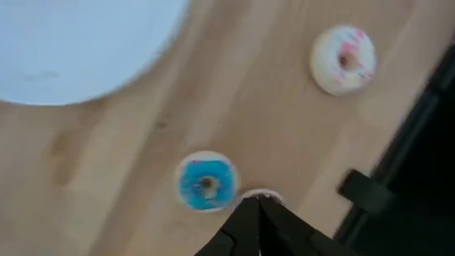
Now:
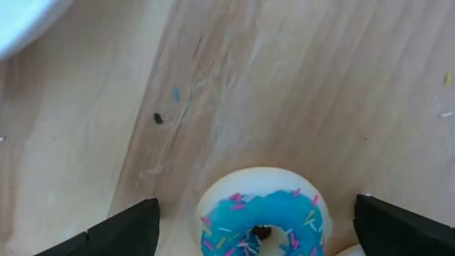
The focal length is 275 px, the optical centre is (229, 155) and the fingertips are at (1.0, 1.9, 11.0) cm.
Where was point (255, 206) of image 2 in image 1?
[203, 165]
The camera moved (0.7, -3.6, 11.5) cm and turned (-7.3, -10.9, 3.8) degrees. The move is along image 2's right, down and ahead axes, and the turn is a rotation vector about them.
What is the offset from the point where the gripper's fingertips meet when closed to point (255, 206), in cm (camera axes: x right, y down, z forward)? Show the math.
Match in image 1: (203, 165)
Lens distortion: small
Without the rotation = (203, 165) rotated by (7.3, 10.9, -3.8) degrees = (255, 130)
Disparity in y = 130 − 206 = -76 px
Pixels from centre = 130 − 155 = -25 px
Depth = (focal length × move down − pixels from centre × move ahead) / disparity = (275 × (-3.6) − (-25) × 11.5) / (-76) = (-990 − (-287.5)) / (-76) = -702.5 / (-76) = 9.2 cm
Right of the camera = (x − centre x) × depth / focal length = (255 − 229) × 9.2 / 275 = 0.9 cm
Down from the camera = (y − centre y) × depth / focal length = (206 − 155) × 9.2 / 275 = 1.7 cm
From the fingertips = (right, down, depth) − fingertips = (0.9, 1.7, 9.2) − (1.0, 1.9, 11.0) = (-0.1, -0.2, -1.8) cm
Between the fingers? yes
